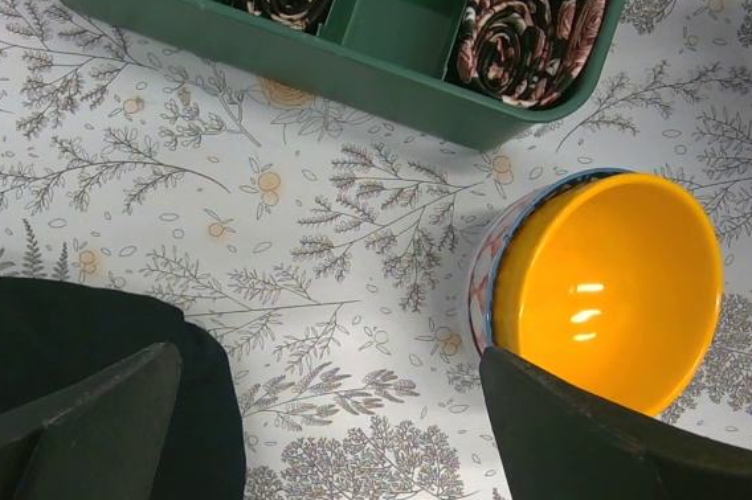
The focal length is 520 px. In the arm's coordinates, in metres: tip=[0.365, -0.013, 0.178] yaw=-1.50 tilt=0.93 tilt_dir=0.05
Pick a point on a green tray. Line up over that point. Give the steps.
Green tray: pixel (384, 8)
Where the gripper would land: (323, 337)
Error right in the image ≈ 0.034 m
Error up in the image ≈ 0.196 m
Image right, in the arm's axes = (cos(yaw), sin(yaw)) = (cos(-1.50), sin(-1.50)) = (0.071, -0.997)
Image up, in the arm's axes = (-sin(yaw), cos(yaw)) = (0.997, 0.071)
Move = error right × image right + error up × image up = 0.034 × (0.071, -0.997) + 0.196 × (0.997, 0.071) = (0.198, -0.020) m
Goal = tip + move = (0.365, -0.013) + (0.198, -0.020) = (0.563, -0.033) m
Length of the move = √(0.198² + (-0.020)²) = 0.199 m
Lined up already (within 0.02 m)? 0.199 ≥ 0.02, so no
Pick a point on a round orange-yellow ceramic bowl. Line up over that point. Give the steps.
Round orange-yellow ceramic bowl: pixel (611, 282)
Where the gripper would land: (323, 337)
Error right in the image ≈ 0.138 m
Error up in the image ≈ 0.030 m
Image right, in the arm's axes = (cos(yaw), sin(yaw)) = (cos(-1.50), sin(-1.50)) = (0.071, -0.997)
Image up, in the arm's axes = (-sin(yaw), cos(yaw)) = (0.997, 0.071)
Move = error right × image right + error up × image up = 0.138 × (0.071, -0.997) + 0.030 × (0.997, 0.071) = (0.040, -0.135) m
Goal = tip + move = (0.365, -0.013) + (0.040, -0.135) = (0.405, -0.148) m
Length of the move = √(0.040² + (-0.135)²) = 0.141 m
Lined up already (within 0.02 m)? 0.141 ≥ 0.02, so no
